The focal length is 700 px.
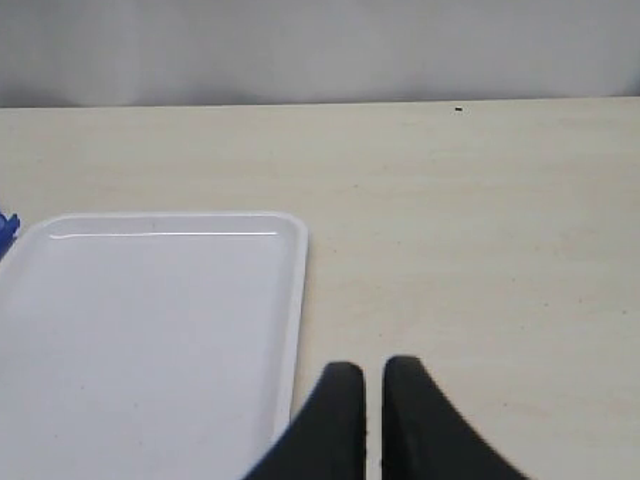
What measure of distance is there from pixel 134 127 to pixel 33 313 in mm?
268

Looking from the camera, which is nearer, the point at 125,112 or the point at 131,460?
the point at 131,460

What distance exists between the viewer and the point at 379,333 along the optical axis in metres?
0.415

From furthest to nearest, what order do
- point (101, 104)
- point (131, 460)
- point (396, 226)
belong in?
point (101, 104)
point (396, 226)
point (131, 460)

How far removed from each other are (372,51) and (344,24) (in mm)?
38

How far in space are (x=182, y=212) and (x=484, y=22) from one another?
0.340 meters

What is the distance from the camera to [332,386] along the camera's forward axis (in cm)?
10.3

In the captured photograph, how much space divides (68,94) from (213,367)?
42.9 cm

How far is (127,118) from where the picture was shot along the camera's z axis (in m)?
0.679

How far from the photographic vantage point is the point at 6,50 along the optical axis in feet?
2.268

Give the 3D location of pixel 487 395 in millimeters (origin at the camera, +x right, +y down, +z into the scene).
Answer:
(90, 83, 372)

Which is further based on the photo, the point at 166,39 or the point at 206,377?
the point at 166,39

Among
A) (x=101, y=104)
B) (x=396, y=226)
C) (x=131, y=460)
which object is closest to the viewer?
(x=131, y=460)

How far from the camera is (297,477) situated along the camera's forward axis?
7.8cm

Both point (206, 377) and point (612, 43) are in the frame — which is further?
point (612, 43)

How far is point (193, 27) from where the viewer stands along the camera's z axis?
66.7cm

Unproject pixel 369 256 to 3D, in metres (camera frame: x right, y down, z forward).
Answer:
(0.034, 0.011, 0.481)

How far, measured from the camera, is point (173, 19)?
663 mm

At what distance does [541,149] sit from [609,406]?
296mm

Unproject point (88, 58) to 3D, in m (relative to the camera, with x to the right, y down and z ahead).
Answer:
(-0.223, -0.175, 0.691)

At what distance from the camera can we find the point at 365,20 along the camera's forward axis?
0.654m

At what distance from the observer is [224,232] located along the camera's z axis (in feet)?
1.663

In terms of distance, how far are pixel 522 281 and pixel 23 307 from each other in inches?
12.47
